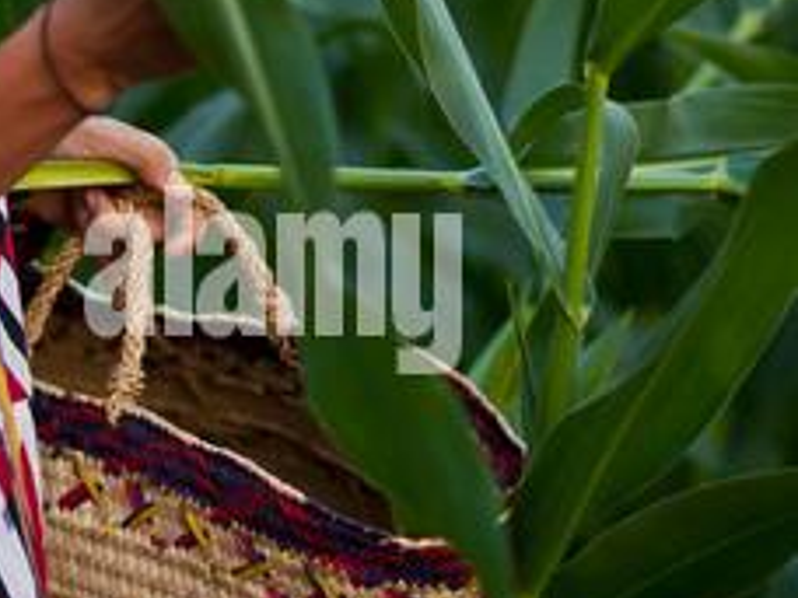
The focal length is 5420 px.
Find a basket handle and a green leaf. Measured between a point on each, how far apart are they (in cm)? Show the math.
Basket handle: at (145, 292), depth: about 340.9 cm
Green leaf: at (435, 36), depth: about 335.9 cm
Difference in the image plane: about 24.0 cm
Depth difference = 340.9 - 335.9 = 5.0 cm
Straight-line distance = sqrt(difference in the image plane^2 + depth difference^2) = sqrt(24.0^2 + 5.0^2) = 24.5 cm
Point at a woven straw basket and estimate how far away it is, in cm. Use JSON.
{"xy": [211, 543], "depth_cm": 344.2}
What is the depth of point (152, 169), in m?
3.50
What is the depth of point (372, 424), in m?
3.06
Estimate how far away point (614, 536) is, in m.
3.43
